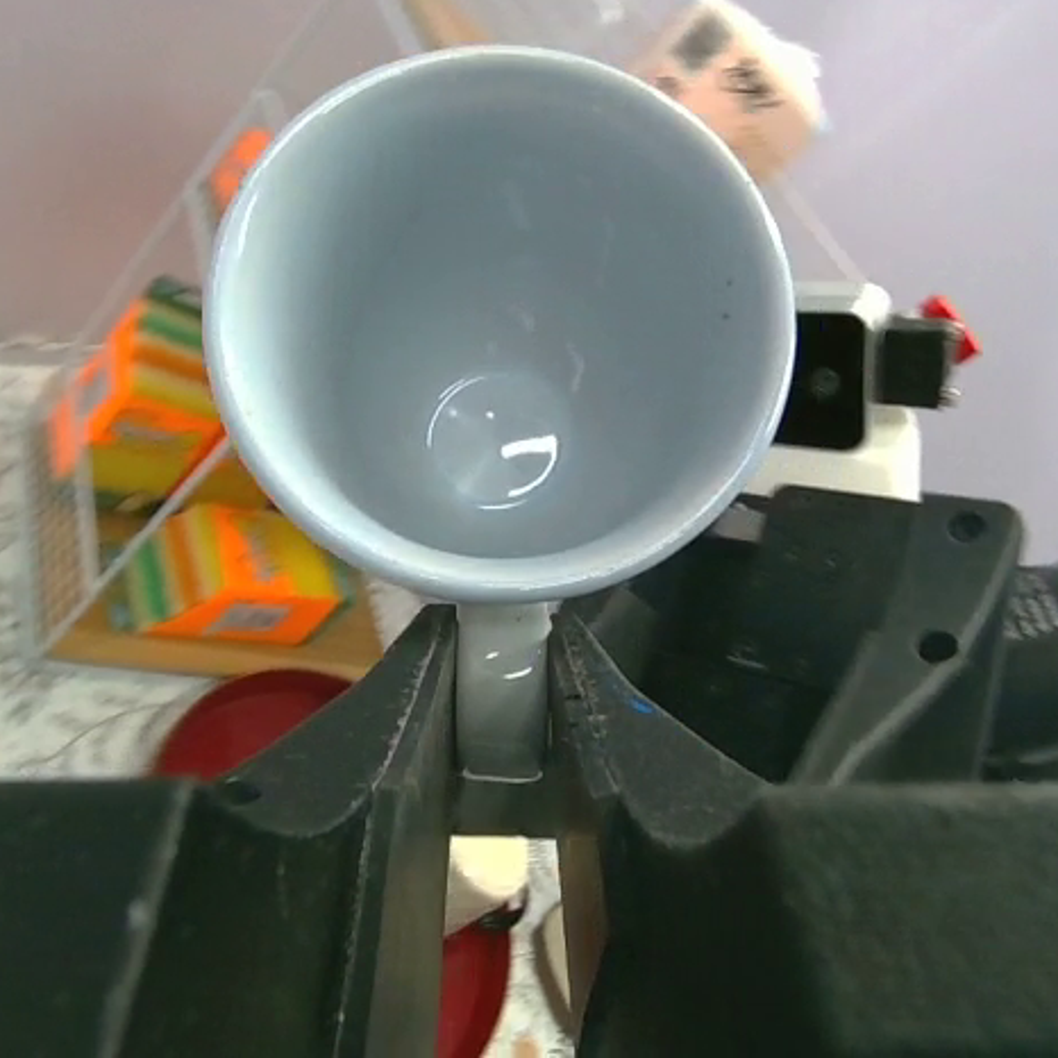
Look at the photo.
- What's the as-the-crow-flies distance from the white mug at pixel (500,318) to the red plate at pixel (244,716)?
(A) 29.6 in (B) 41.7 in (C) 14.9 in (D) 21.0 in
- D
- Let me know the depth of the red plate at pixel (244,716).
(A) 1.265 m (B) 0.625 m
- B
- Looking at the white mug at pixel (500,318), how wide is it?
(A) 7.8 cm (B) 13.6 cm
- A
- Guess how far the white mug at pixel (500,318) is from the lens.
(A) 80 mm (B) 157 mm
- B
